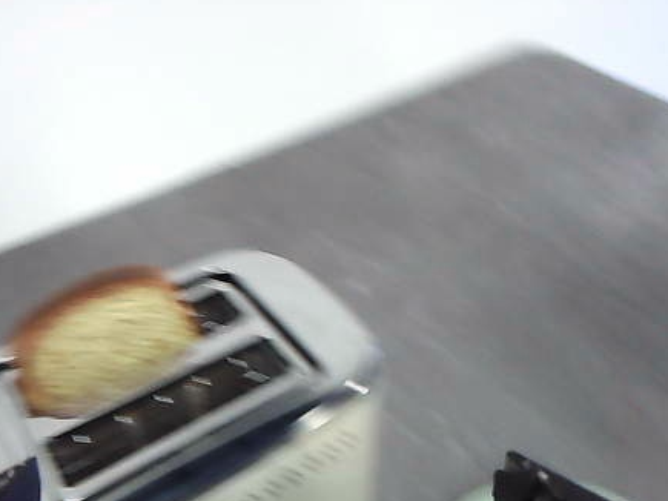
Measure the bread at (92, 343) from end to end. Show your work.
Physical size ≈ 10.0 cm
Opposite edges: (19, 380), (181, 299)
Size in the image = √((181 - 19)² + (380 - 299)²) = 181 px
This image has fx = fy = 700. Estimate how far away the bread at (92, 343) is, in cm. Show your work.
Distance from the camera = focal length · physical size / size in the image = 700 · 10.0 / 181 = 38.7 cm
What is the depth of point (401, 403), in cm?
60.7
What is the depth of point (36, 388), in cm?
38.8
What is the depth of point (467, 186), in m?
0.83
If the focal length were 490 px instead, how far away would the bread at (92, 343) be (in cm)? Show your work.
Distance from the camera = focal length · physical size / size in the image = 490 · 10.0 / 181 = 27.1 cm
